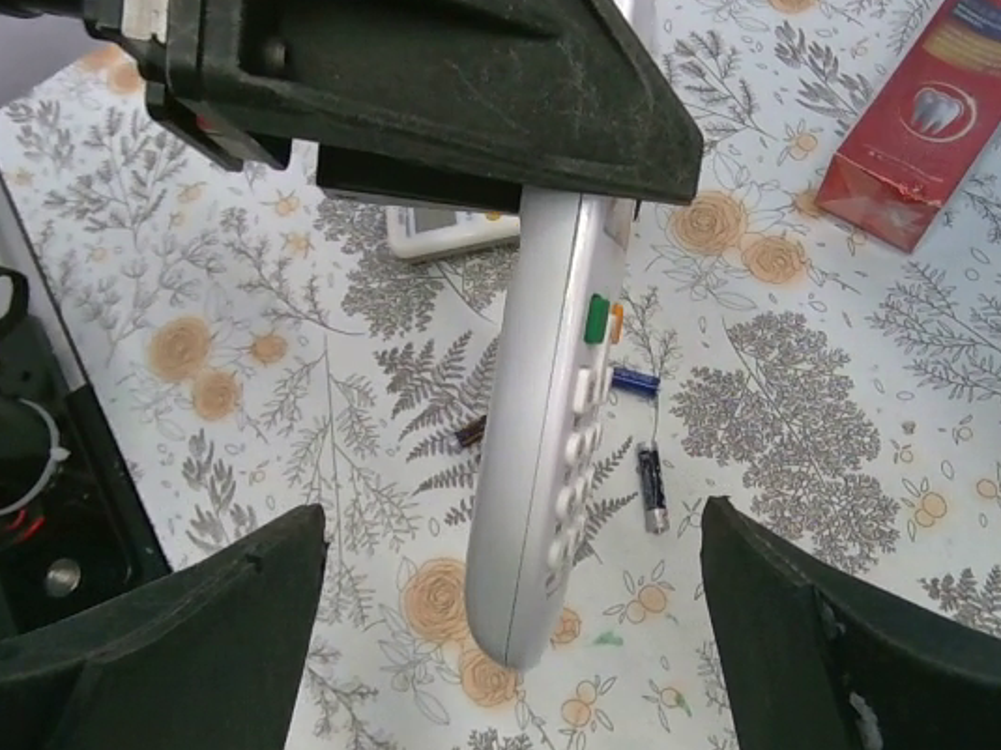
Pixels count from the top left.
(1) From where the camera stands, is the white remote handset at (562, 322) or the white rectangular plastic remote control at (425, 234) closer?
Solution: the white remote handset
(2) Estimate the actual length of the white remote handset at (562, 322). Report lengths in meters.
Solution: around 0.094 meters
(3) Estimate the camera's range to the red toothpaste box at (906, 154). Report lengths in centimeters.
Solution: around 33.5 centimeters
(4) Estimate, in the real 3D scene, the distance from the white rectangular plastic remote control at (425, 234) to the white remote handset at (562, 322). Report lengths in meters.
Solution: around 0.270 meters
